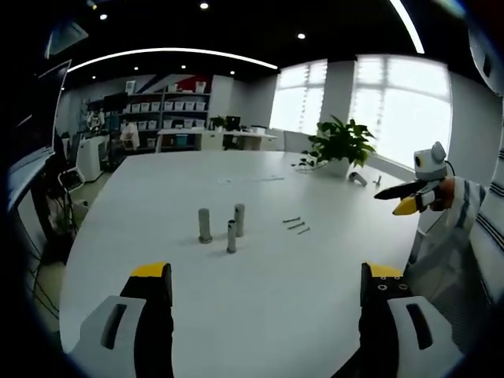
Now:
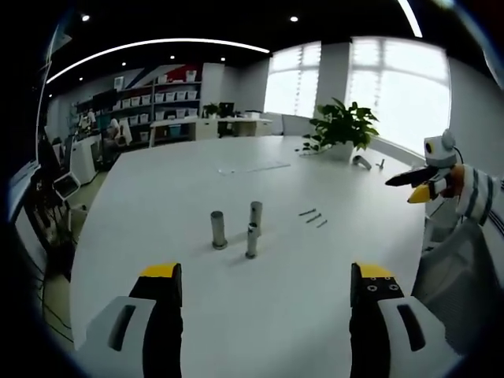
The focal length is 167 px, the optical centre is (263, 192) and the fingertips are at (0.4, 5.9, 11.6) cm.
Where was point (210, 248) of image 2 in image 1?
[196, 242]
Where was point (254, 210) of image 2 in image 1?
[237, 211]
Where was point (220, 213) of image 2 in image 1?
[207, 210]
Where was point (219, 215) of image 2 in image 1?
[205, 212]
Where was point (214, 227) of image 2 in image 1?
[201, 224]
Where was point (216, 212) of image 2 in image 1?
[204, 209]
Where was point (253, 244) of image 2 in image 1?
[233, 240]
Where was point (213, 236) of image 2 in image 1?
[200, 232]
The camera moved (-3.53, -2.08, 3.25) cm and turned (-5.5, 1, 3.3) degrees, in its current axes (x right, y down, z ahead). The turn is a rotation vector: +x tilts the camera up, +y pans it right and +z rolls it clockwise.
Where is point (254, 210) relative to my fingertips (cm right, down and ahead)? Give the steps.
Match in image 1: (237, 211)
Lens distortion: small
Without the rotation = (237, 211) rotated by (5.5, -1, -3.3) degrees = (235, 196)
Disparity in x = 235 - 254 = -19 px
Pixels from centre = 235 - 263 = -28 px
Depth = (focal length * move right - pixels from centre * move ahead) / disparity = (167 * (-3.53) - (-28) * 3.25) / (-19) = (-589.51 - (-91)) / (-19) = -498.51 / (-19) = 26.2 cm
Right of the camera = (x - centre x) * depth / focal length = (254 - 263) * 26.2 / 167 = -1.4 cm
Down from the camera = (y - centre y) * depth / focal length = (210 - 192) * 26.2 / 167 = 2.8 cm
Offset = (right, down, depth) - fingertips = (-1.4, 2.8, 26.2) - (0.4, 5.9, 11.6) = (-1.8, -3.1, 14.6) cm
Would the fingertips close on that exact spot? no
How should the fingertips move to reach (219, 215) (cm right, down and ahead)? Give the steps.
Match in image 1: (205, 212)
Lens distortion: small
Without the rotation = (205, 212) rotated by (5.5, -1, -3.3) degrees = (203, 199)
Disparity in x = 203 - 219 = -16 px
Pixels from centre = 203 - 263 = -60 px
Depth = (focal length * move right - pixels from centre * move ahead) / disparity = (167 * (-3.53) - (-60) * 3.25) / (-16) = (-589.51 - (-195)) / (-16) = -394.51 / (-16) = 24.7 cm
Right of the camera ~ -6.7 cm
Down from the camera ~ 3.4 cm
Offset = (right, down, depth) - fingertips = (-6.7, 3.4, 24.7) - (0.4, 5.9, 11.6) = (-7.1, -2.5, 13.1) cm
Would the fingertips close on that exact spot? no
